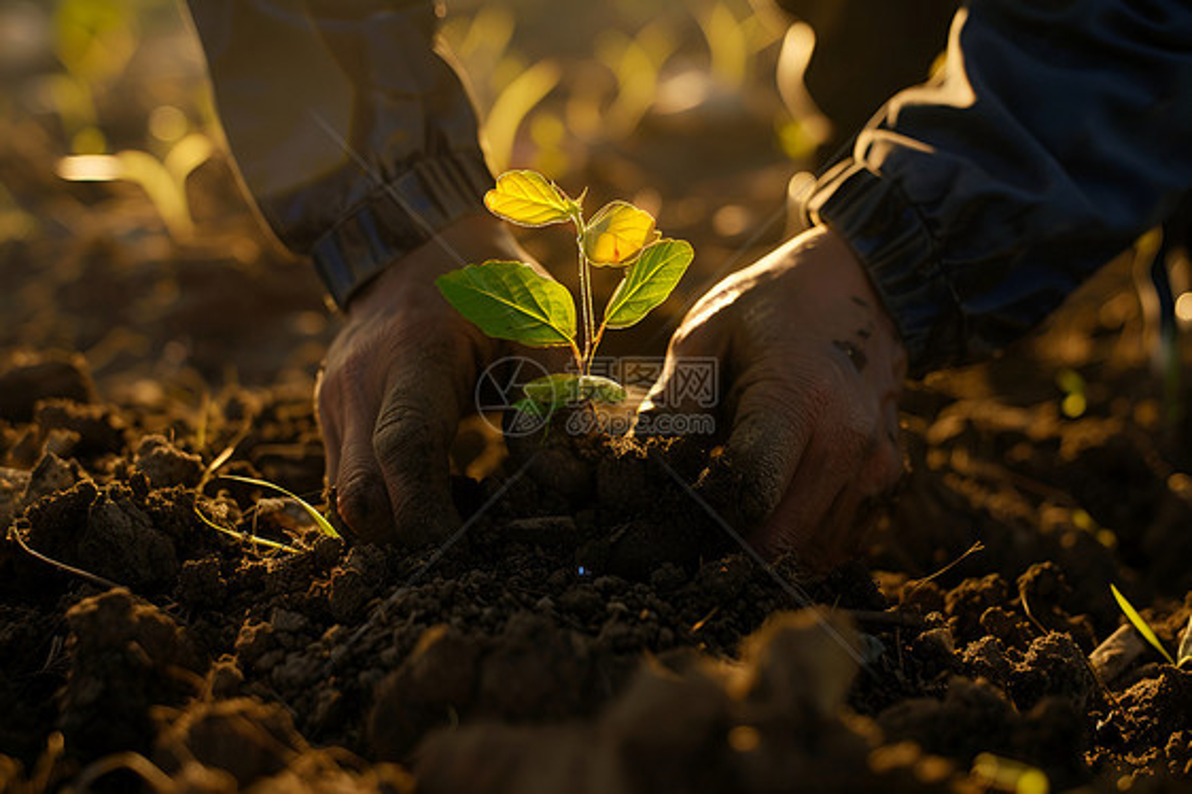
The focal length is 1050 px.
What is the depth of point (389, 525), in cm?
45.4
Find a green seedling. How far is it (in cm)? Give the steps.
Pixel: (554, 302)
Opposite edges: (516, 406), (635, 206)
Apparent size = √((635 − 516)² + (406 − 206)²) = 233 px
Real size ≈ 9.5 cm
Depth = focal length × real size / apparent size = 1050 × 9.5 / 233 = 42.8 cm
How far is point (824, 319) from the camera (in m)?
0.519
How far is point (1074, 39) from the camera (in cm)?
52.2
